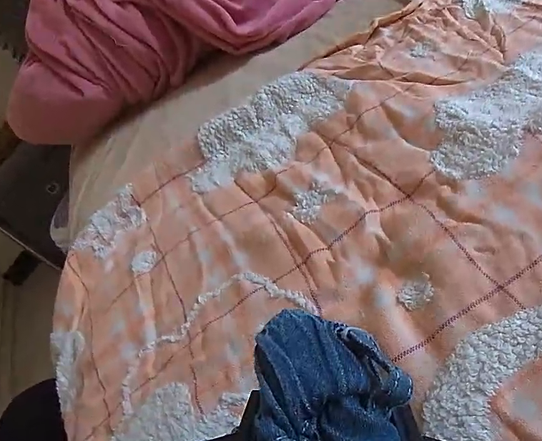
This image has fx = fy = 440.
The estimated depth of pixel [161, 91] from the camera is 55.8 centimeters.
Depth comparison of pixel [365, 97] and pixel [174, 15]: the farther is pixel [174, 15].
Along the viewing axis, pixel [178, 65] lies beyond pixel [379, 298] by 33.5 centimeters.
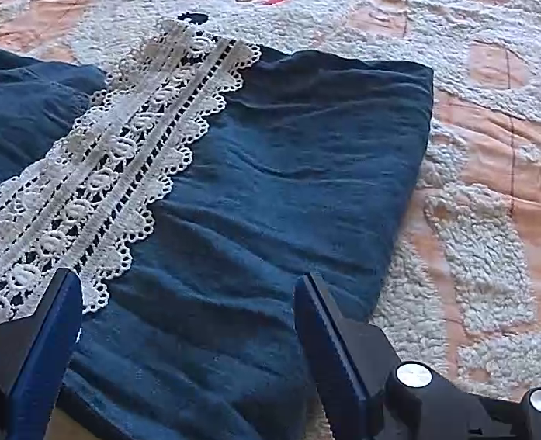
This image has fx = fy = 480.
The estimated depth of pixel [263, 3] from the camera is 36.9 centimeters.
Depth comparison of pixel [447, 372] and pixel [246, 12]: the farther is pixel [246, 12].
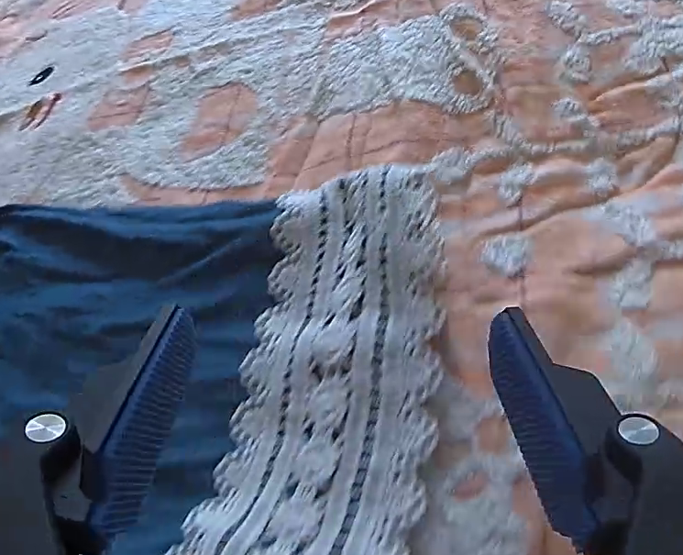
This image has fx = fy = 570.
The estimated depth of pixel [128, 310] from the camera is 23.6 centimeters.
Depth comparison of pixel [88, 411] and pixel [87, 269]: the farther is pixel [87, 269].
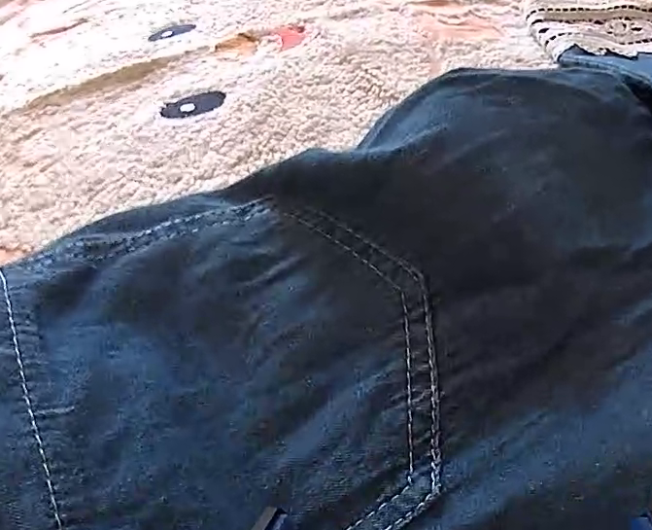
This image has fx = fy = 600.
The estimated depth of pixel [230, 466] from the camera is 11.3 centimeters.
Depth comparison of pixel [251, 190] and pixel [135, 62]: the farther is pixel [135, 62].
